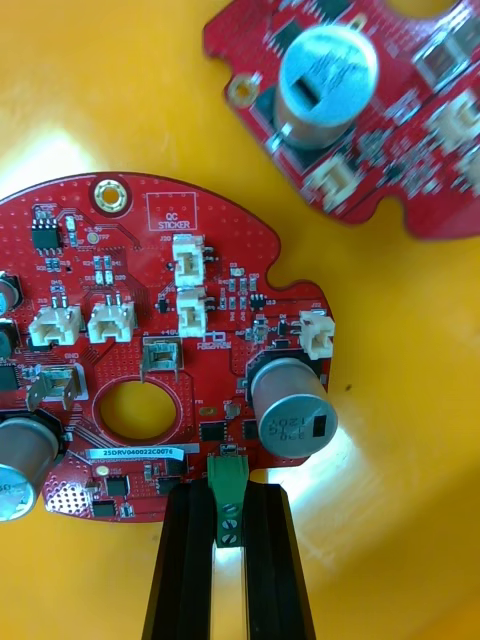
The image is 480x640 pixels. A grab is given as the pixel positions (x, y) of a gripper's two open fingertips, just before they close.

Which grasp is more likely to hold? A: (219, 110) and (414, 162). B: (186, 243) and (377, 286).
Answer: A

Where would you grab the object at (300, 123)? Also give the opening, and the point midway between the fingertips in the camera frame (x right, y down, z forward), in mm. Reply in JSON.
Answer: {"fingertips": [[218, 139], [412, 139]], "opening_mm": 38, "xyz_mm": [17, -34, 77]}

